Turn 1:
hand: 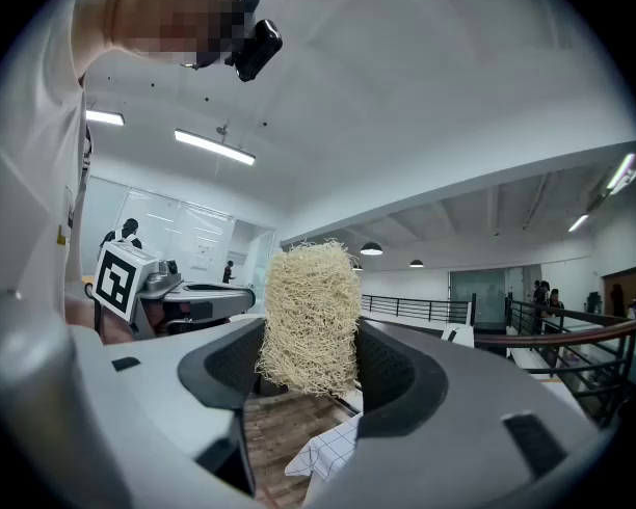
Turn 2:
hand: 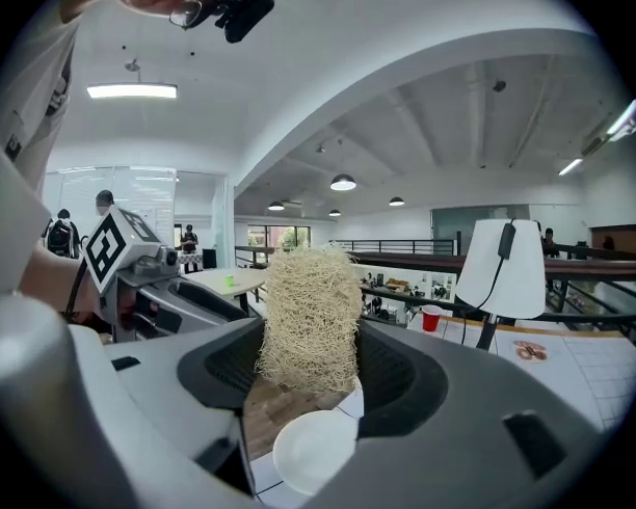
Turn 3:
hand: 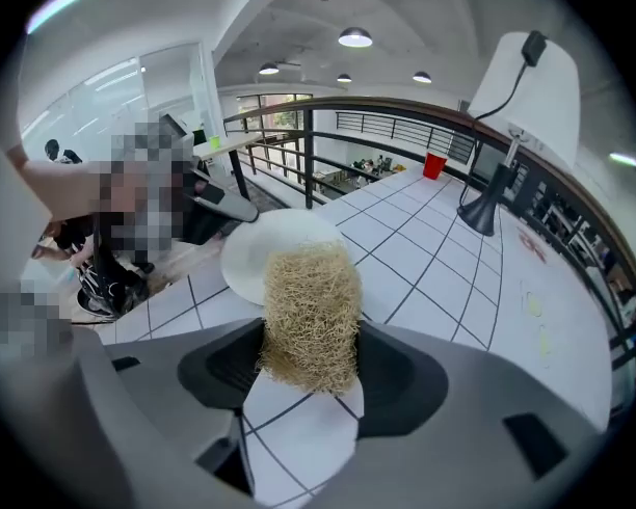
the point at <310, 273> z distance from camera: 0.09 m
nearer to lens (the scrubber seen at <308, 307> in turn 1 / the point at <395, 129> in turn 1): The scrubber seen at <308, 307> in turn 1
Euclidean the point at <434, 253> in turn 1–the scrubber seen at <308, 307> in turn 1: 7.59 m
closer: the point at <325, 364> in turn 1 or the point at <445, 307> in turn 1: The point at <325, 364> in turn 1
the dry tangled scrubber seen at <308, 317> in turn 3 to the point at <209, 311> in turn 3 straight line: 0.13 m
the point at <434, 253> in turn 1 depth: 5.83 m
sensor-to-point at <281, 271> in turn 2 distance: 0.09 m
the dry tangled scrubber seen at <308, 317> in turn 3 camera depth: 0.08 m
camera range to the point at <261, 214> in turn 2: 6.09 m
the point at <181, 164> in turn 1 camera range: 2.23 m
